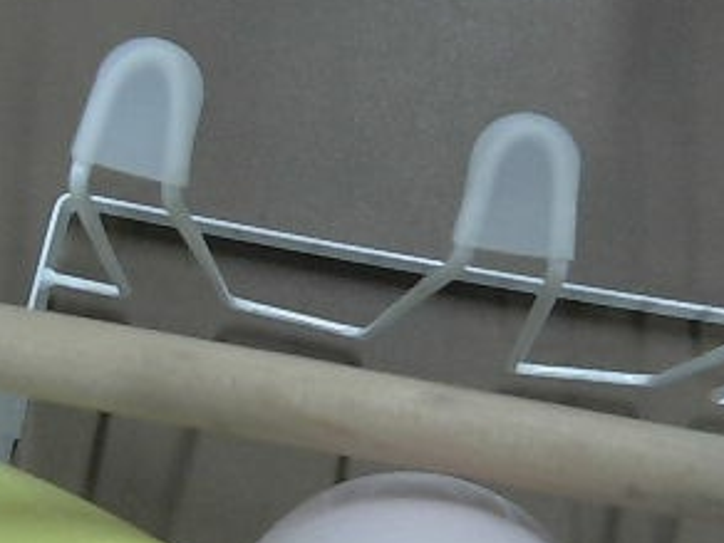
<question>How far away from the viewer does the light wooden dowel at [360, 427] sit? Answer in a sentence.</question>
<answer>It's roughly 17.2 centimetres from the lens.</answer>
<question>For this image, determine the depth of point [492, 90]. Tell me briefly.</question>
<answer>Close to 37.0 centimetres.</answer>
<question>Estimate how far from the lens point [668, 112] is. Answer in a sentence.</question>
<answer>Its depth is about 37.1 centimetres.</answer>
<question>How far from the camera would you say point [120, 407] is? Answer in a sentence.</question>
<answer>Its depth is about 17.4 centimetres.</answer>
